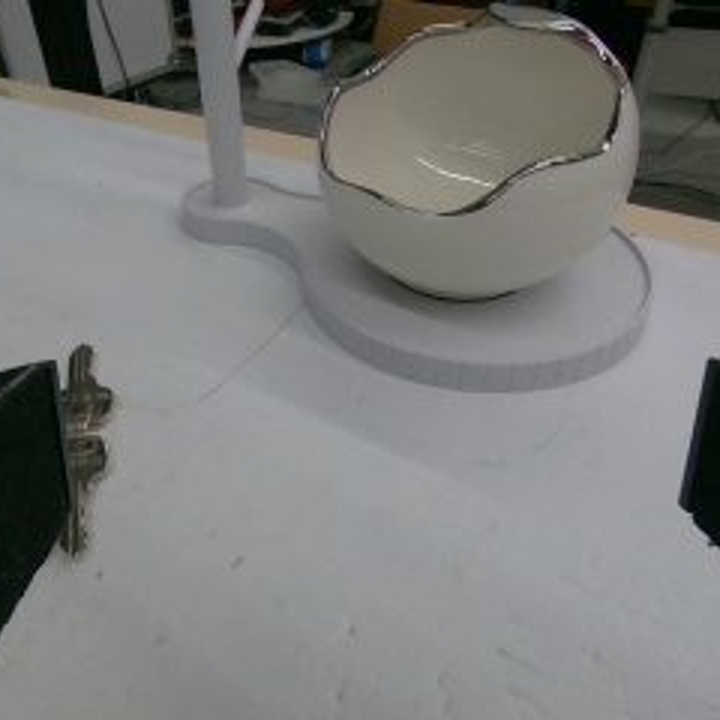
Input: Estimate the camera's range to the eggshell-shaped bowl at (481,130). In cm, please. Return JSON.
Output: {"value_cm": 32.5}
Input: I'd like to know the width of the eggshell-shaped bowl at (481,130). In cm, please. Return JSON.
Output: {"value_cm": 12.5}
